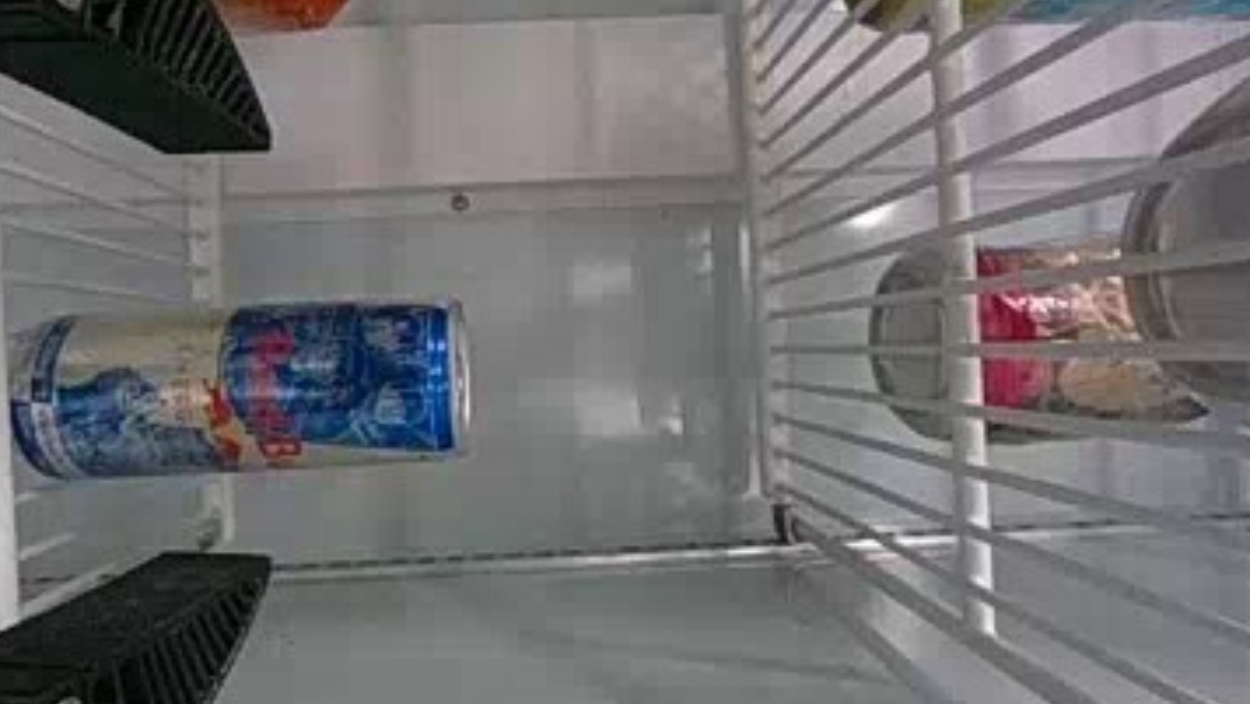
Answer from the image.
Prompt: how long is the thing, the can at (281, 387)
(in cm) Roughly is fine.
Response: 13 cm, roughly.

Prompt: Any idea how wide the can at (281, 387) is? (in cm) Roughly is fine.
Response: 5 cm wide.

